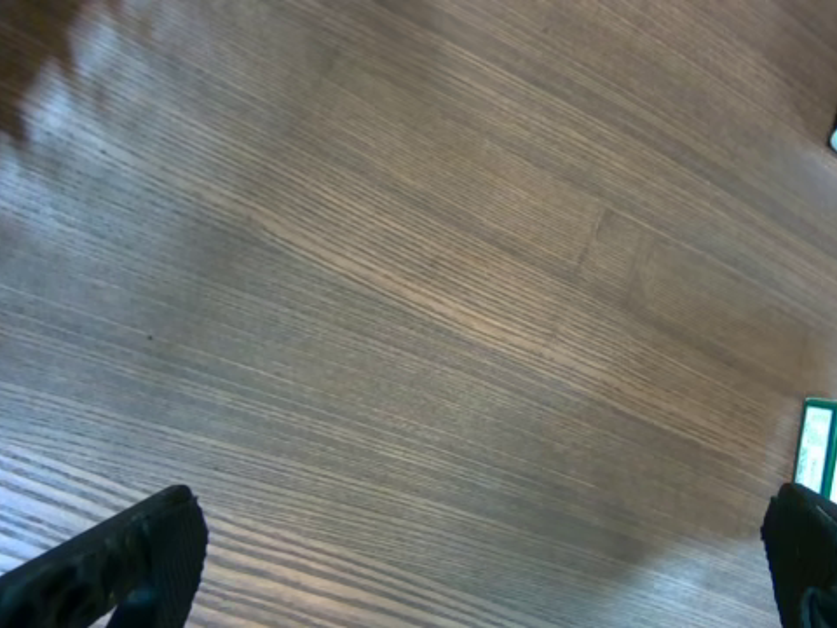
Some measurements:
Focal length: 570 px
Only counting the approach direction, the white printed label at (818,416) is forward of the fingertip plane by 230 millimetres.
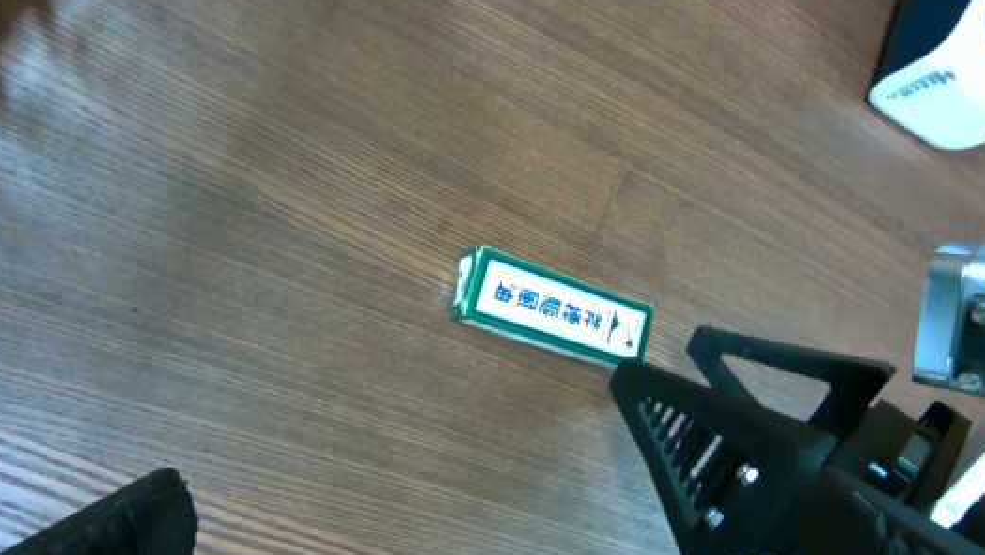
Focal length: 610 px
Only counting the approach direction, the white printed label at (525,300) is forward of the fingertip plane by 171 millimetres.
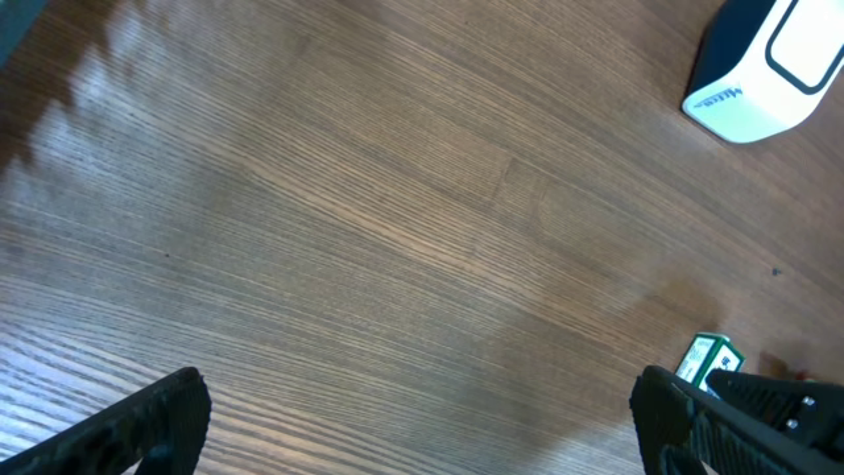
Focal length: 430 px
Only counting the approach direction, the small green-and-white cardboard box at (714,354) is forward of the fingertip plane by 214 millimetres.
